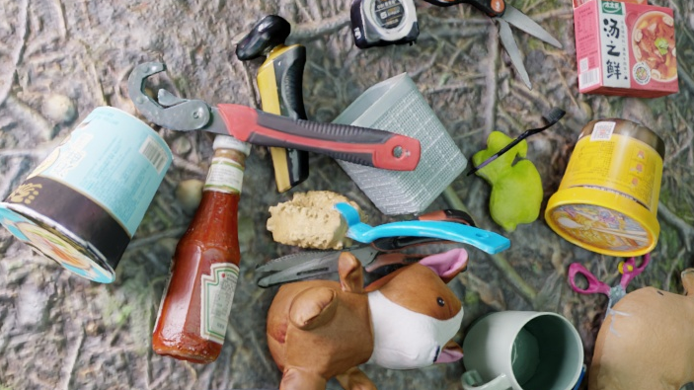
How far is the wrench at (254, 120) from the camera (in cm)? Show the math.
Edge pixels: (128, 85), (414, 170)
Real span across the view ≈ 26.8 cm
Apparent span = √((414 - 128)² + (170 - 85)²) = 298 px
Focal length ≈ 910 px
Depth = focal length × real span / apparent span = 910 × 26.8 / 298 = 81.8 cm
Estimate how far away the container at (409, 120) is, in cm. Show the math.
Edge pixels: (355, 98), (431, 203)
Real span across the view ≈ 12.6 cm
Apparent span = √((431 - 355)² + (203 - 98)²) = 130 px
Depth = focal length × real span / apparent span = 910 × 12.6 / 130 = 88.2 cm
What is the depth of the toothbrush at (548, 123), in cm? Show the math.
Edge pixels: (474, 175), (563, 108)
Real span across the view ≈ 11.7 cm
Apparent span = √((563 - 474)² + (175 - 108)²) = 111 px
Depth = focal length × real span / apparent span = 910 × 11.7 / 111 = 95.9 cm
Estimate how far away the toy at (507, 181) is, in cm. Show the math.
Edge pixels: (493, 131), (526, 224)
Real span across the view ≈ 10.5 cm
Apparent span = √((526 - 493)² + (224 - 131)²) = 99 px
Depth = focal length × real span / apparent span = 910 × 10.5 / 99 = 96.5 cm
